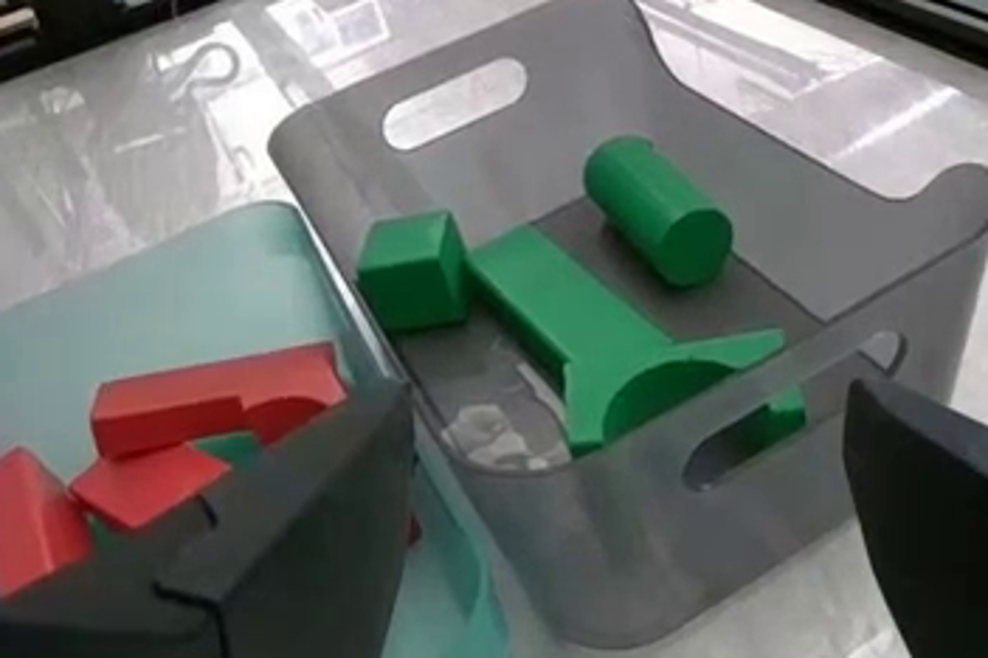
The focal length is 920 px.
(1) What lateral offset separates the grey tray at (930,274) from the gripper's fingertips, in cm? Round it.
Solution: 7 centimetres to the right, roughly.
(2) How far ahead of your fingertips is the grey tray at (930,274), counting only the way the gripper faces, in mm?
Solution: Close to 78 millimetres.
